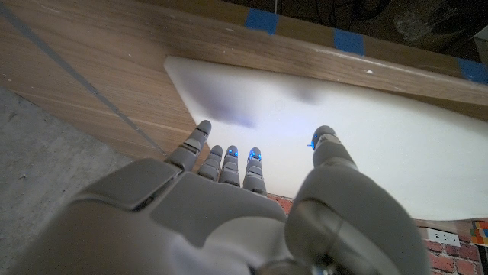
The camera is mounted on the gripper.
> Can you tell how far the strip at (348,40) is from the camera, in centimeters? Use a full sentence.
The strip at (348,40) is at a depth of 12.4 cm.
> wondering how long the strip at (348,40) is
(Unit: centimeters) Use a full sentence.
Tip to tip, the strip at (348,40) measures about 2.2 cm.
